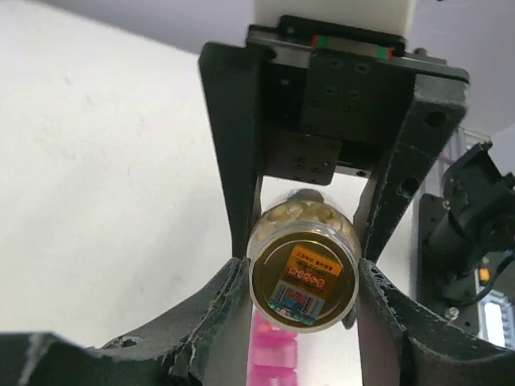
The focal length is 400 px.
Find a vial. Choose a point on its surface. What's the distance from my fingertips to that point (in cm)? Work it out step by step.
Where the fingertips would meet: at (306, 268), depth ≈ 14.9 cm
Vial: at (303, 252), depth ≈ 13.7 cm
Forward = object depth - fingertip depth = 13.7 - 14.9 = -1.2 cm
Right of the fingertips ≈ -0.1 cm
Down from the fingertips ≈ -0.7 cm
Straight-line distance = sqrt(forward^2 + right^2 + down^2) = sqrt((-1.2)^2 + (-0.1)^2 + (-0.7)^2) = 1.4 cm
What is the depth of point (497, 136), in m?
0.374
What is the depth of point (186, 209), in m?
0.437
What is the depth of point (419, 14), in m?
0.570
